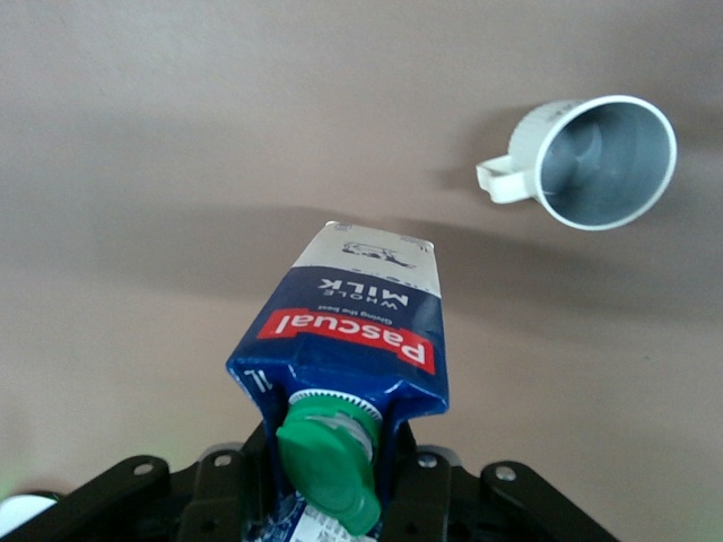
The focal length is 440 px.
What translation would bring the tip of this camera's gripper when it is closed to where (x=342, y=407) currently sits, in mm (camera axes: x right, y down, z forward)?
(4, -26, -43)

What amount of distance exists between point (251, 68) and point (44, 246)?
0.908 ft

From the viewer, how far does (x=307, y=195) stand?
389mm

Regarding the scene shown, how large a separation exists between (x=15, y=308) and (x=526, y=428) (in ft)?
1.833

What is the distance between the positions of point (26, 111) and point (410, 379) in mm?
440

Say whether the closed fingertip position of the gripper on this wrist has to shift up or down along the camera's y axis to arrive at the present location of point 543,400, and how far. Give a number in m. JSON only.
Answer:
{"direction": "down", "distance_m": 0.066}

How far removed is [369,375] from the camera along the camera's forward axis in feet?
0.404

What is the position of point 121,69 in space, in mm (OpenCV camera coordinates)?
(-204, -173, 362)

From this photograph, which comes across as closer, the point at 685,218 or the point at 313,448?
the point at 313,448

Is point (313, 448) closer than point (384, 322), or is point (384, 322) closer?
point (313, 448)

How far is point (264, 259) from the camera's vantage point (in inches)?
16.36

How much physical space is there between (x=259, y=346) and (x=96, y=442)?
52.1 cm

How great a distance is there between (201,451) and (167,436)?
4.3cm

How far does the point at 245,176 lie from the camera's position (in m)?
0.387

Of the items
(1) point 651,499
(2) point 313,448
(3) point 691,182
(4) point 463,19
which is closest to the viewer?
(2) point 313,448

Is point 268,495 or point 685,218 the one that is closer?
point 268,495

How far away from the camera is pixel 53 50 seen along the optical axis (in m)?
0.361

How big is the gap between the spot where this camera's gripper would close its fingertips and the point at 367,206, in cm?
25.5

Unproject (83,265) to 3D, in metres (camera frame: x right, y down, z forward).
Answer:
(-0.283, -0.010, 0.435)

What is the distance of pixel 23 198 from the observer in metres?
0.413

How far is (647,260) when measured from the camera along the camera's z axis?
1.259 feet

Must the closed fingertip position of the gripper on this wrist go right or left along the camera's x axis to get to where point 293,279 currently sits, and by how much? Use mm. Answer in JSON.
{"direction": "left", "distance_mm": 19}

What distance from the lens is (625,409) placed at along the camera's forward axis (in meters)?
0.443

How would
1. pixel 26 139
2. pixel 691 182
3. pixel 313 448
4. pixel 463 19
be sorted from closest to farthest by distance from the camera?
pixel 313 448
pixel 463 19
pixel 691 182
pixel 26 139

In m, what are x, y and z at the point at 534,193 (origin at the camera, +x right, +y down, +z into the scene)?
(0.110, -0.053, 0.282)

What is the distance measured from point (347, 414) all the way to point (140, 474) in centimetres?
5.3

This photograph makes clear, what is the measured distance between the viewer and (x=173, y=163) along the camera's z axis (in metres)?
0.388
